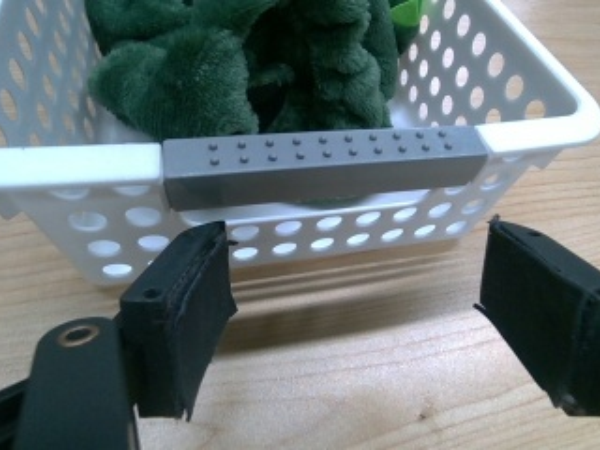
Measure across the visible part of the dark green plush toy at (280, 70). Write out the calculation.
Real size ~ 13.6 cm
Edges: (94, 70), (396, 70)
Size in the image = 396 - 94 = 302 px
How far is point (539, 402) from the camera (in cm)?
14.4
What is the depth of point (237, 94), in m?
0.129
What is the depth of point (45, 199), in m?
0.094
